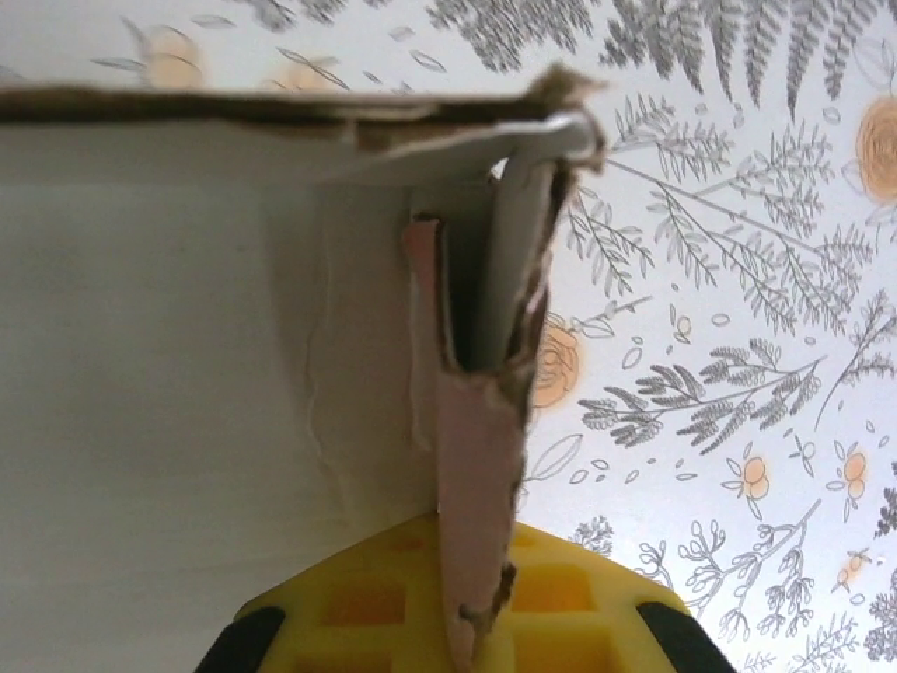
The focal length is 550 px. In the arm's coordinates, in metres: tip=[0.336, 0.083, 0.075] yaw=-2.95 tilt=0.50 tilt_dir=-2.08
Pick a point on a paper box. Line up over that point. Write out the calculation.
Paper box: pixel (241, 386)
Going straight down, the gripper lands at: (382, 454)
Gap right in the picture ≈ -0.036 m
Gap up in the picture ≈ 0.021 m
Picture right, in the arm's axes = (cos(yaw), sin(yaw)) = (cos(-2.95), sin(-2.95)) = (-0.982, -0.190)
Picture up, in the arm's axes = (-sin(yaw), cos(yaw)) = (0.190, -0.982)
Move = gap right × picture right + gap up × picture up = -0.036 × (-0.982, -0.190) + 0.021 × (0.190, -0.982) = (0.039, -0.014) m
Target = tip + move = (0.336, 0.083) + (0.039, -0.014) = (0.375, 0.069) m
Length of the move = √(0.039² + (-0.014)²) = 0.041 m
Lined up before moving (within 0.02 m)? 0.041 ≥ 0.02, so no
